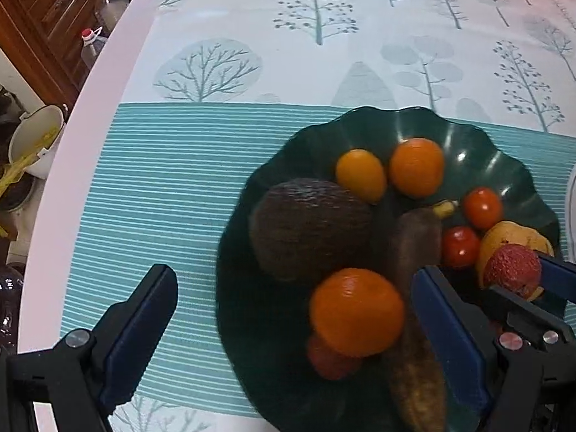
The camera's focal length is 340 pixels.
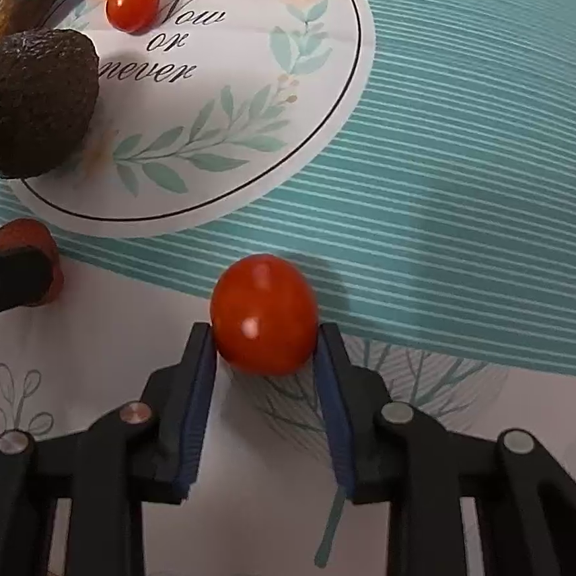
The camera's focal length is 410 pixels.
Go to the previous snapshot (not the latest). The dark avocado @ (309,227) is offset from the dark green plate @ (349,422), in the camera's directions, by 0.02 meters to the left, 0.11 meters up and 0.01 meters forward.
